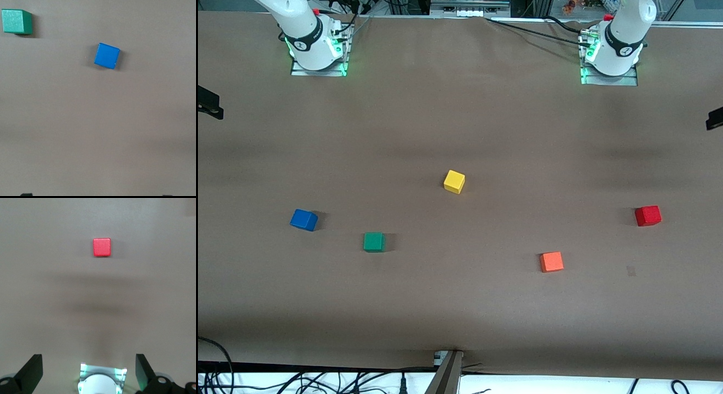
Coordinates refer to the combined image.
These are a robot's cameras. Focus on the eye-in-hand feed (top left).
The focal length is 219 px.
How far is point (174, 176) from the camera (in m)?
0.657
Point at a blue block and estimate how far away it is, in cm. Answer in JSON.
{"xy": [106, 56], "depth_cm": 50.9}
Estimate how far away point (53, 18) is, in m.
0.533
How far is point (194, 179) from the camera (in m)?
0.659
